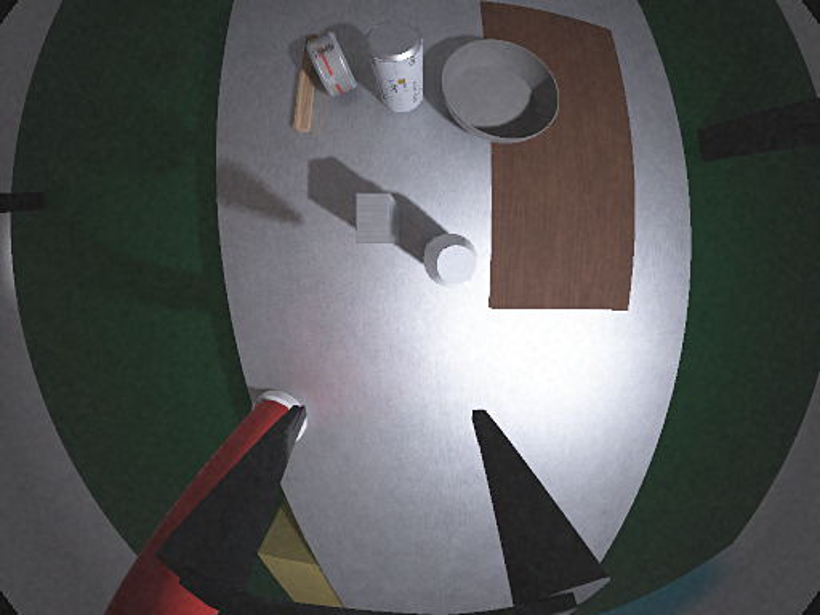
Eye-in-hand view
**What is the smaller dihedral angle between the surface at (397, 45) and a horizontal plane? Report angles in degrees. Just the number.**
1

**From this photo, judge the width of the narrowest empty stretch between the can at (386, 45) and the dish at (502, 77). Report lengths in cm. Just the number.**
2.1

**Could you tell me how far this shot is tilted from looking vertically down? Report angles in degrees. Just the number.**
13

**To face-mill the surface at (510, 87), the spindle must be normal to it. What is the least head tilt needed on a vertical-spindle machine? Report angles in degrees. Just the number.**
0

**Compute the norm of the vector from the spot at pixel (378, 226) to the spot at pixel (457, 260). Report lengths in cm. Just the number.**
7.6

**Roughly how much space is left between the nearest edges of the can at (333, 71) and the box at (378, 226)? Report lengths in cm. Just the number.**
15.0

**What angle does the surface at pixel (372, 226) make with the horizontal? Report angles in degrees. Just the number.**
0

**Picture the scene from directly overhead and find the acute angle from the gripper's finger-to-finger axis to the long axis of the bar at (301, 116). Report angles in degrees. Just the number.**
89

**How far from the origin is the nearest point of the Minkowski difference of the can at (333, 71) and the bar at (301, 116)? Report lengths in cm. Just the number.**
0.8

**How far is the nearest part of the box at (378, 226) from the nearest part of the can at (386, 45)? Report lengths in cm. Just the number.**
12.6

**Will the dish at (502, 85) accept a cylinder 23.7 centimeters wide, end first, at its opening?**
No.

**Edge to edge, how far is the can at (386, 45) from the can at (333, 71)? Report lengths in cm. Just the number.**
2.7

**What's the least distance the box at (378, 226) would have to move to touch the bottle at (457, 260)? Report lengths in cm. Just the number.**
3.3

